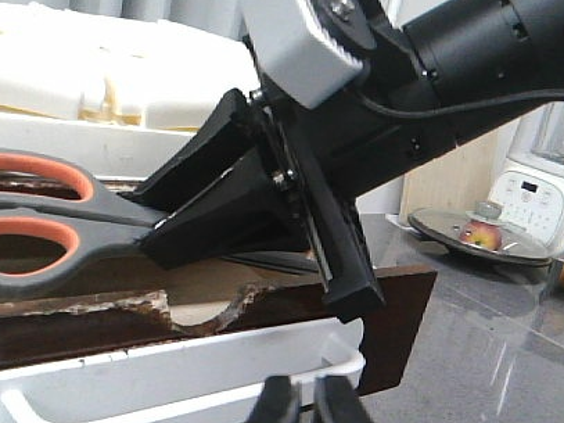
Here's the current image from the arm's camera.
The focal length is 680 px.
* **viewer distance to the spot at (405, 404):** 24.9 inches
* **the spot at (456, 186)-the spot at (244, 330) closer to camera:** the spot at (244, 330)
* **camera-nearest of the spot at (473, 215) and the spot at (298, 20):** the spot at (298, 20)
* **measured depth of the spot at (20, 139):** 12.4 inches
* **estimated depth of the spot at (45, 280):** 10.4 inches
